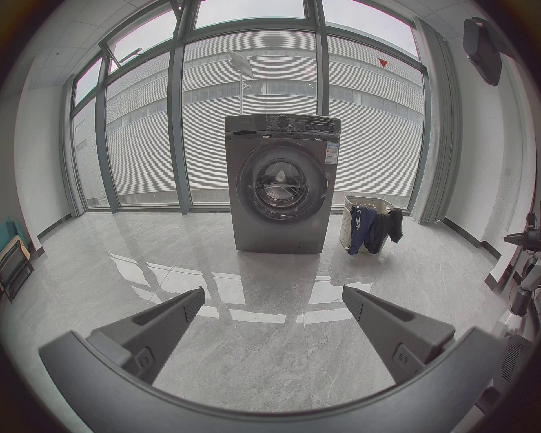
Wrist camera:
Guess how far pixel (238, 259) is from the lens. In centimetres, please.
93.9 centimetres
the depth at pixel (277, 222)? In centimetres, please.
86.8 centimetres
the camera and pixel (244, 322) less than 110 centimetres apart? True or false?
True
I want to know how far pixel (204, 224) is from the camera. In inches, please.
53.8 inches
